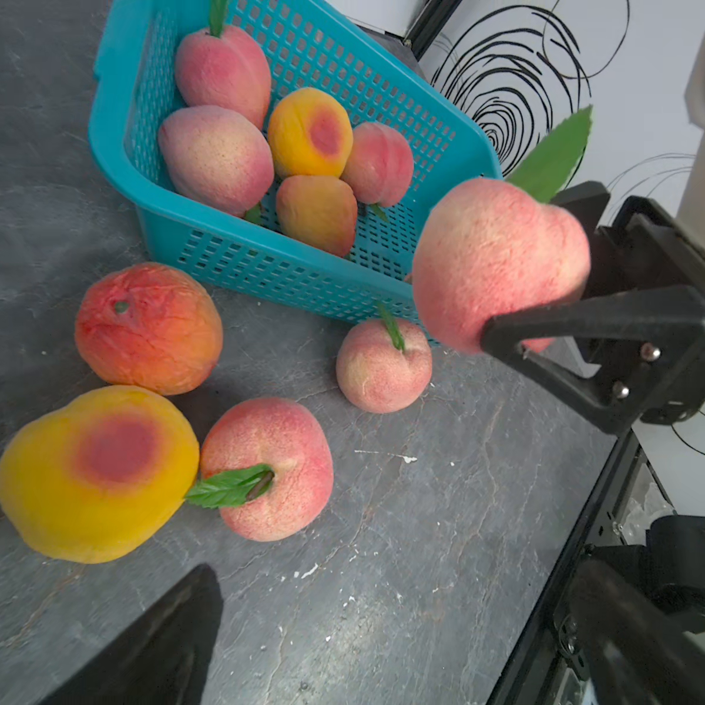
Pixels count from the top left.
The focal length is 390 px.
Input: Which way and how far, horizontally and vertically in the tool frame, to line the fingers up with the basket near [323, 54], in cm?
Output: Left: 6.7 cm, up: 15.7 cm
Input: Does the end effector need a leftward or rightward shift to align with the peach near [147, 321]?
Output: Left
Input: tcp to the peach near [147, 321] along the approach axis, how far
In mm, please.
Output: About 127 mm
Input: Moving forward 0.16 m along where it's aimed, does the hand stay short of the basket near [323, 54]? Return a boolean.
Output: True
